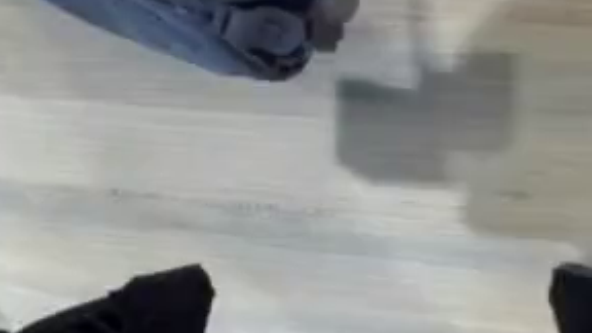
| the surface at <442, 214> or the surface at <17, 70> nearer camera | surface at <442, 214> |
| depth at the surface at <225, 144> (millimetres) | 369 |
| measured depth of the surface at <352, 144> (millimetres) | 347 |
| depth to the surface at <216, 272> (millimetres) | 396 |
| depth reading for the surface at <3, 7> (millimetres) | 385 |
| viewer distance to the surface at <64, 288> (millimetres) | 433 |
